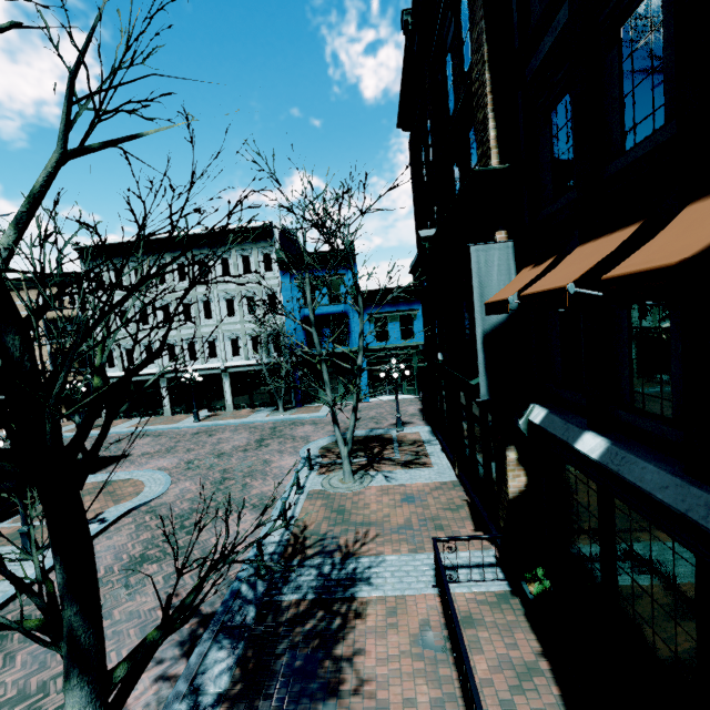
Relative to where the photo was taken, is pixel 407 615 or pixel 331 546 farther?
pixel 331 546

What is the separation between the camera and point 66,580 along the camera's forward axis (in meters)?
2.87

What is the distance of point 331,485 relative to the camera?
41.1 ft

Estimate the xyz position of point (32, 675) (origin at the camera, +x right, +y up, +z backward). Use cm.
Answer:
(-575, -571, -633)

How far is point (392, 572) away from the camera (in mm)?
7844

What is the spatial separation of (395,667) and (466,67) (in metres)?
12.6

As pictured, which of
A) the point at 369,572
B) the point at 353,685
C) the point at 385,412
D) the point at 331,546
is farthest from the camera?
the point at 385,412

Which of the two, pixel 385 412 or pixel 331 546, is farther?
pixel 385 412

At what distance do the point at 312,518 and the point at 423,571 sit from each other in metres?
3.85

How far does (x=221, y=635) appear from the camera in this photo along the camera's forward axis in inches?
261

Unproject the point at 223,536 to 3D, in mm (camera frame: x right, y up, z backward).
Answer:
(-3781, -5217, -10211)

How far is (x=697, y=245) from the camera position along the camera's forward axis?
2.24 m

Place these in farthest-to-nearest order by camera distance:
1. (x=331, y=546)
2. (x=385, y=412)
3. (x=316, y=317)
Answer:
(x=316, y=317) > (x=385, y=412) > (x=331, y=546)

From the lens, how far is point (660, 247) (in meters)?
2.64

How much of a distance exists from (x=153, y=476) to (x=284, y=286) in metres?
14.9

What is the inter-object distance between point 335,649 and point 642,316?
6928mm

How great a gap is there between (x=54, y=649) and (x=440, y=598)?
6.12m

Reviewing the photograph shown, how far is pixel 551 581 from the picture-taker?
666 centimetres

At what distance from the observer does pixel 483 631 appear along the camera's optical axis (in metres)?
6.20

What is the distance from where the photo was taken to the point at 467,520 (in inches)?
379

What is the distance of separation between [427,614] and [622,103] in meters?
8.37

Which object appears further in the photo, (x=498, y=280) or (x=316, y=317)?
(x=316, y=317)

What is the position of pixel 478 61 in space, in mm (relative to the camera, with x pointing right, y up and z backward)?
(2366, 5612, -6789)
